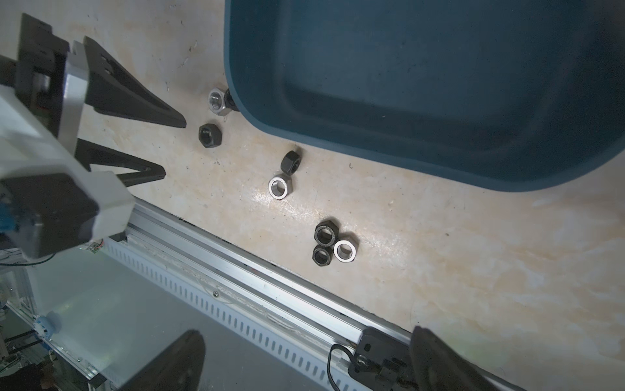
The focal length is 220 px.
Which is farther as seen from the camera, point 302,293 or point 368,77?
point 302,293

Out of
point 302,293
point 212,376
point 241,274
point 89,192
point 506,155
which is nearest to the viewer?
point 89,192

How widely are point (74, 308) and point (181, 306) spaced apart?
0.374 meters

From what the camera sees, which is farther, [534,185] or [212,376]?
[212,376]

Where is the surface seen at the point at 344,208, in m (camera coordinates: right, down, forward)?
(0.038, 0.001, 0.234)

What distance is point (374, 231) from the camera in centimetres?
22.8

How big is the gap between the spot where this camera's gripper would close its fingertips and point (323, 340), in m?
0.224

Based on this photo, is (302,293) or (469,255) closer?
(469,255)

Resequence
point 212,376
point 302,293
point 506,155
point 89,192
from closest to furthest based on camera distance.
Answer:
point 89,192, point 506,155, point 302,293, point 212,376

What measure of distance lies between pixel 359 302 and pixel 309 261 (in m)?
0.074

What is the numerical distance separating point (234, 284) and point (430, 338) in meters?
0.295

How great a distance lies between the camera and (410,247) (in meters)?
0.219

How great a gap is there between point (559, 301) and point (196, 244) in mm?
411

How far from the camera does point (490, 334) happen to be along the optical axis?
212 millimetres

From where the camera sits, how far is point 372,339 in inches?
9.55

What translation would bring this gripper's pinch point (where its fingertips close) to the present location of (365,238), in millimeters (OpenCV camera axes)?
(60, -20, 139)

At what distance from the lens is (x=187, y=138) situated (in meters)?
0.287

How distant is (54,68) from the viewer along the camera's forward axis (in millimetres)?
133

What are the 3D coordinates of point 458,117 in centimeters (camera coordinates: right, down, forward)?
(12.2, -6.8, 17.7)

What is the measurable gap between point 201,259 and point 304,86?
274mm

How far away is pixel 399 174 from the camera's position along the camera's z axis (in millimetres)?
205

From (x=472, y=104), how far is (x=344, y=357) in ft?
0.940

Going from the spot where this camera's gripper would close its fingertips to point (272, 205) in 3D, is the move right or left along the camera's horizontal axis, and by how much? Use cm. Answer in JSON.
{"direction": "left", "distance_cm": 4.4}

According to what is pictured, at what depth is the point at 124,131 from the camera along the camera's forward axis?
32.5 cm

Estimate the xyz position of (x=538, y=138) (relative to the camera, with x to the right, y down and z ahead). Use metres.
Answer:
(0.163, -0.046, 0.154)

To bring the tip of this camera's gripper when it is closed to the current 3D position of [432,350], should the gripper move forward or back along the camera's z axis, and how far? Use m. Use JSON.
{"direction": "back", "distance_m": 0.017}

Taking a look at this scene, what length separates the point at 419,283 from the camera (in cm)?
22.5
